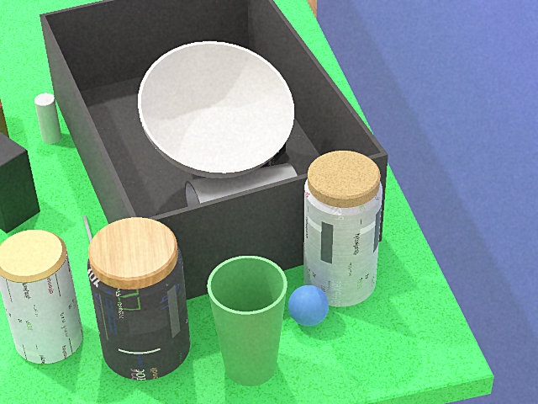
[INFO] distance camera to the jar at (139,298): 0.96 m
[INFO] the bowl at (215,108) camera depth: 1.21 m
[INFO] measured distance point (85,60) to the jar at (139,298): 0.47 m
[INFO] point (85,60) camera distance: 1.34 m
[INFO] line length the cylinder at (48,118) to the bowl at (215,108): 0.21 m
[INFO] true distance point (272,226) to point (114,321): 0.20 m
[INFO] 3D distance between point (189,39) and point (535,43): 0.45 m
